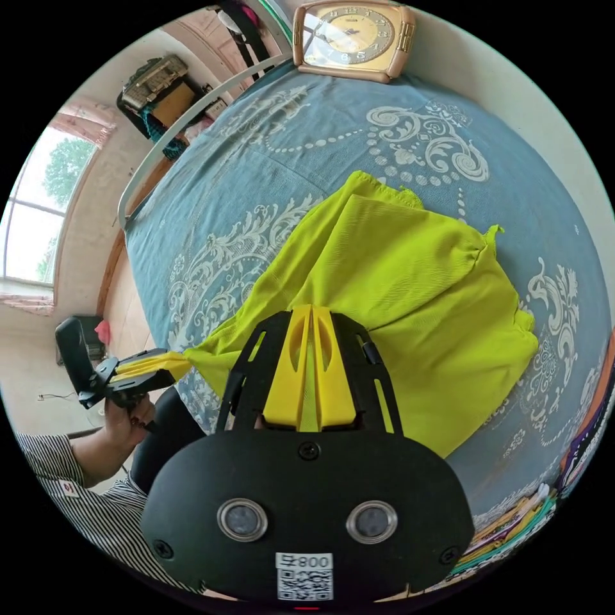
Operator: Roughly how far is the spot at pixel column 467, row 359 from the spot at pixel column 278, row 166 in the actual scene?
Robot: 40.4 centimetres
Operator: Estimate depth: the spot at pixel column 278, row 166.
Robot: 25.0 centimetres
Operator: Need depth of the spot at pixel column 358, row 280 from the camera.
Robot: 16.8 centimetres
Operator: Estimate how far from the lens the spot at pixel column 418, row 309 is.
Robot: 14.5 centimetres
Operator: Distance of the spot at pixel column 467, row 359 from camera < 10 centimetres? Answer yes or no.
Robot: no
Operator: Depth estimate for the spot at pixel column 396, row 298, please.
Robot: 15.0 centimetres
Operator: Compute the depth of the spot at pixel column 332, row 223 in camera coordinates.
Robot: 19.2 centimetres
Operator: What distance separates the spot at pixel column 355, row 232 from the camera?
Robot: 16.5 centimetres
